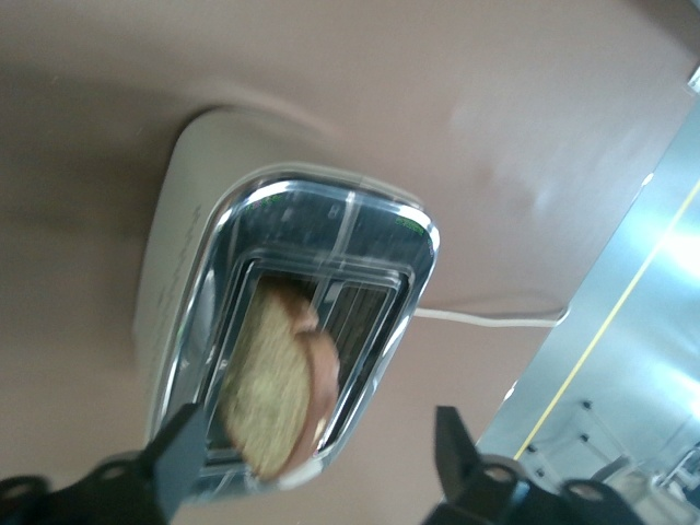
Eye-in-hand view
How much more depth does pixel (128, 240) have than the bread @ (275, 389)? Roughly is fine.
Answer:
Approx. 124 mm
quick q: pixel (440, 269) farther from cam than pixel (356, 396)? Answer yes or no.
Answer:
Yes
How far does the camera sit from pixel (369, 220)? Roughly is fine.
Answer:
Approx. 241 mm
how far is it pixel (394, 21) to the bread @ (275, 389)
Roughly is fine.
Answer:
Approx. 329 mm
